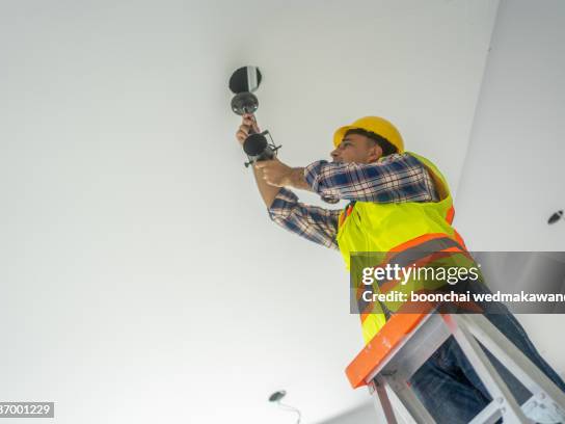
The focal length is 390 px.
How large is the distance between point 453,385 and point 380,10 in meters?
1.19

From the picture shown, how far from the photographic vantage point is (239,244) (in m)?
1.71

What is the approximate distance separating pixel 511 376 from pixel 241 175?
42.9 inches

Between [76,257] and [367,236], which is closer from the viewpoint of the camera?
[367,236]

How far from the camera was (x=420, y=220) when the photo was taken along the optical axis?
3.57 feet

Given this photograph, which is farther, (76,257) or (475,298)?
(76,257)

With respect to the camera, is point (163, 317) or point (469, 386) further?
point (163, 317)

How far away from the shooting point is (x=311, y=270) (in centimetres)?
195

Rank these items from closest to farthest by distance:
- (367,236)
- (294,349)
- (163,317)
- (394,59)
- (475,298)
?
(475,298), (367,236), (394,59), (163,317), (294,349)

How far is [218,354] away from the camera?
6.70 ft

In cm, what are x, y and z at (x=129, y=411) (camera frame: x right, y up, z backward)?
(-81, -105, -208)

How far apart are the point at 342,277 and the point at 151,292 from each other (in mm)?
962

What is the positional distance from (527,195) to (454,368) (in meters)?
1.49

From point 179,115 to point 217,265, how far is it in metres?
0.69

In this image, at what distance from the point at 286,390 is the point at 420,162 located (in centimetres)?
188

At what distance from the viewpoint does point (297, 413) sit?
105 inches

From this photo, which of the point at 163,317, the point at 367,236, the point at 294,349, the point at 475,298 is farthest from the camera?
the point at 294,349

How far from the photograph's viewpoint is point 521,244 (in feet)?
7.87

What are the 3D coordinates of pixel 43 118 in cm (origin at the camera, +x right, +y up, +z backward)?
(-73, 28, -121)

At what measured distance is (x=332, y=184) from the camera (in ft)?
3.63

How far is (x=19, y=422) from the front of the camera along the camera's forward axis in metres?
1.81

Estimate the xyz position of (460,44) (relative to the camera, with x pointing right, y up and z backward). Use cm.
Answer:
(68, 64, -148)

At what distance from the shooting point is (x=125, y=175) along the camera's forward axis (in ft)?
4.54
